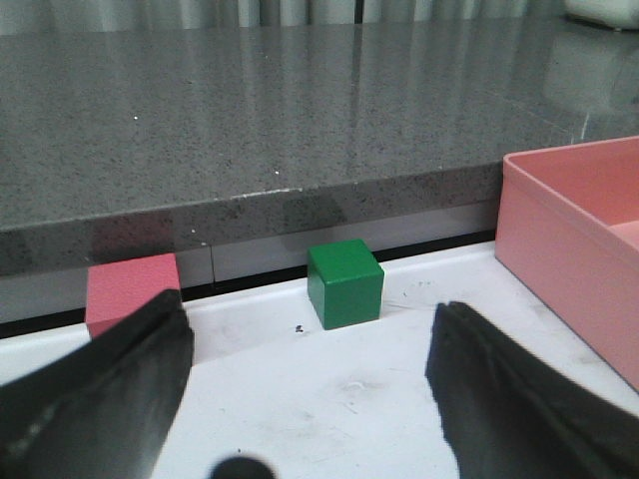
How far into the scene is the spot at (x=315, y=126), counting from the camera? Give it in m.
Around 0.503m.
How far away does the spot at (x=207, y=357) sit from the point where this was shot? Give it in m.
Around 0.363m.
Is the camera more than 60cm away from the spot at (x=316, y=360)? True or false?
False.
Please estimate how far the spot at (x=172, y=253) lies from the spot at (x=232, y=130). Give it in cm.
Around 16.4cm.
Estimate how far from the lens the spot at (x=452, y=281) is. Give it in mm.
Around 444mm.
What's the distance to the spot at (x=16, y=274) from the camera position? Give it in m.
Around 0.356m.
